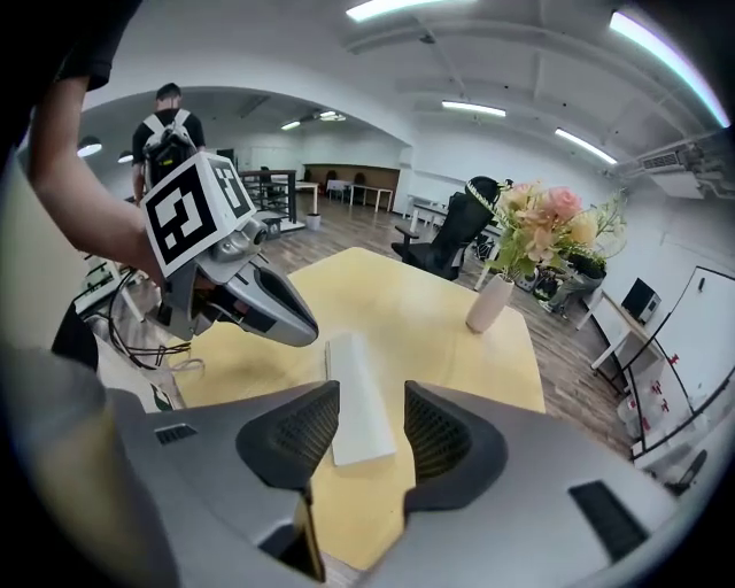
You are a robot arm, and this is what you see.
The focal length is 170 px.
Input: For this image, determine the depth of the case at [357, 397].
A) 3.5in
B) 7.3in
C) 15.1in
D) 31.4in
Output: B
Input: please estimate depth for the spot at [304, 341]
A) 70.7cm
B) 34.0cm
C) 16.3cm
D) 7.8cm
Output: C
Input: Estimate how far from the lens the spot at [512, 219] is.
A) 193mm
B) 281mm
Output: A
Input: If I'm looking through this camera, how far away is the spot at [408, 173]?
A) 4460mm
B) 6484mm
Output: A
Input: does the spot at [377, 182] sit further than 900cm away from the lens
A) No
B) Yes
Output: A
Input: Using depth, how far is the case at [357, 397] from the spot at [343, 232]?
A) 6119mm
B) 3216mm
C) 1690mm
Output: B
